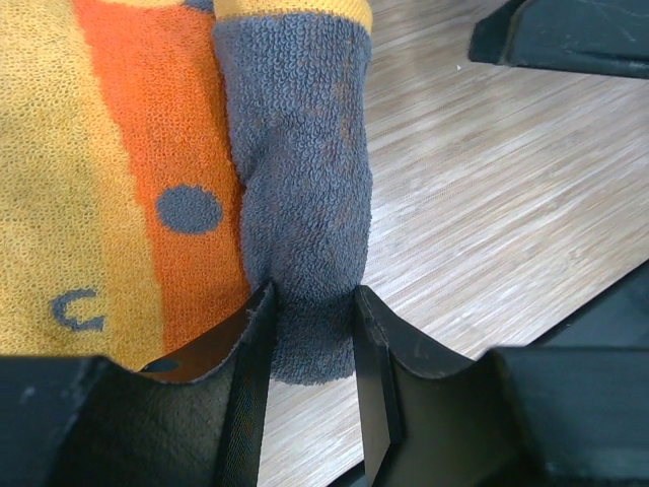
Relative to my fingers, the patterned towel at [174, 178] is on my left.
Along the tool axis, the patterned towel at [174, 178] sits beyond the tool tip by 27 millimetres.
